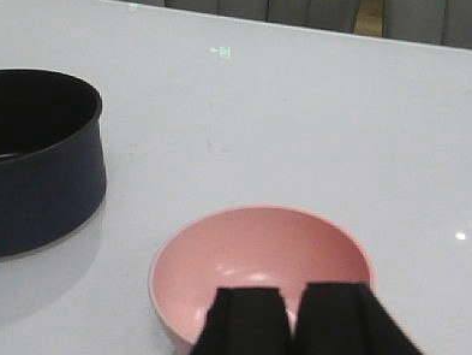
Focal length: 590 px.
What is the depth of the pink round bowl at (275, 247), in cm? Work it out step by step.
Physical size ≈ 13.4 cm
Edge pixels: (151, 293), (356, 243)
Size in the image = √((356 − 151)² + (293 − 243)²) = 211 px
Depth = focal length × physical size ÷ size in the image = 590 × 13.4 ÷ 211 = 37.5 cm
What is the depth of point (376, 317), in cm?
9.6
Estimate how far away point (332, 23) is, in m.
1.306
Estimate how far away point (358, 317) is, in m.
0.097
